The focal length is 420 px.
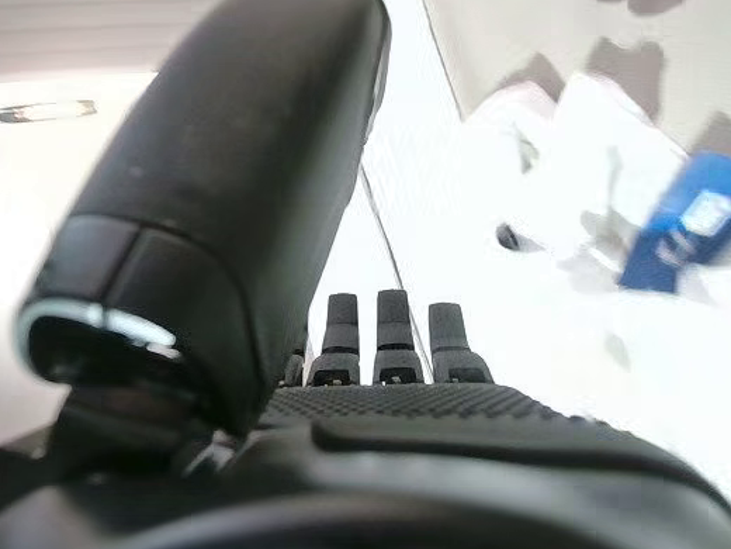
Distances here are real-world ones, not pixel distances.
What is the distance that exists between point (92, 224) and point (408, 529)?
0.05m

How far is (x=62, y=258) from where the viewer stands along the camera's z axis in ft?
0.17

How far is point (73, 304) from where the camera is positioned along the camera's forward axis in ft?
0.16

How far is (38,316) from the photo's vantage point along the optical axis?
1.96 inches

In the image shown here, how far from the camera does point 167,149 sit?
5.6 centimetres

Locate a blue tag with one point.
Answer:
[699, 217]

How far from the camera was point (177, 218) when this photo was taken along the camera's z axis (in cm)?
5.2

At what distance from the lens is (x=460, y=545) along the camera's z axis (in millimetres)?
50

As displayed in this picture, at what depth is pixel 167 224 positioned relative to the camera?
0.05 meters

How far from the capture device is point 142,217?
52 millimetres

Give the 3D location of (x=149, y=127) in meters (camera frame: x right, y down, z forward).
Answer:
(-0.029, -0.020, 0.057)

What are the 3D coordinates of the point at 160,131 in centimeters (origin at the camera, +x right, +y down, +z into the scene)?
(-2.8, -1.9, 5.7)
